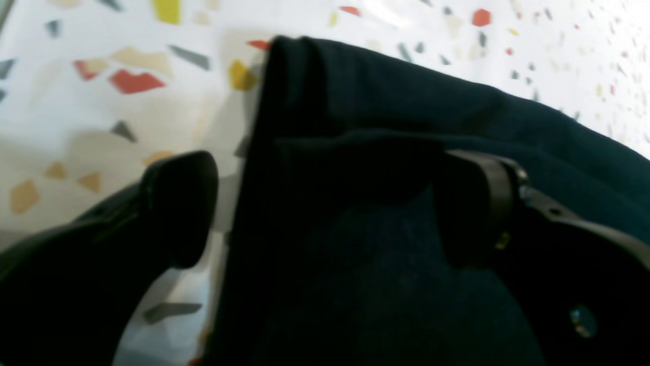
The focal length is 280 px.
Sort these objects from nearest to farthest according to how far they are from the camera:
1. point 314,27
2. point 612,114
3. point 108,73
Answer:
point 108,73 → point 314,27 → point 612,114

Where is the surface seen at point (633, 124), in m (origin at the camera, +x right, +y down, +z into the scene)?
(0.295, -0.059, 0.262)

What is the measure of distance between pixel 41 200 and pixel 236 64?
87 mm

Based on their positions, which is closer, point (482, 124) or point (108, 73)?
point (108, 73)

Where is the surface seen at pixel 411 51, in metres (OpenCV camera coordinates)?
(0.046, -0.076, 0.156)

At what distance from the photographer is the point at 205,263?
0.109 meters

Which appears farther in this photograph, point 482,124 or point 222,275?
point 482,124

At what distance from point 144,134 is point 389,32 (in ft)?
0.427

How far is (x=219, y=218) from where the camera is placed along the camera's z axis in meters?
0.103

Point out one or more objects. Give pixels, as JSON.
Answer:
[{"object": "t-shirt", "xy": [355, 153]}]

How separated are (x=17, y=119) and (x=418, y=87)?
0.495 ft

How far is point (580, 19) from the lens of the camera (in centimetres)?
22.1

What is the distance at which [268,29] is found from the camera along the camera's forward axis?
12.5 centimetres

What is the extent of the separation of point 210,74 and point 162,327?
10.5 cm

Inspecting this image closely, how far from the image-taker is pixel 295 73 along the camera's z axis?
0.105 metres

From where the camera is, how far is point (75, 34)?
0.317 ft

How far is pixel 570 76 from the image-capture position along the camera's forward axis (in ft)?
0.715

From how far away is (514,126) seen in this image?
153 millimetres
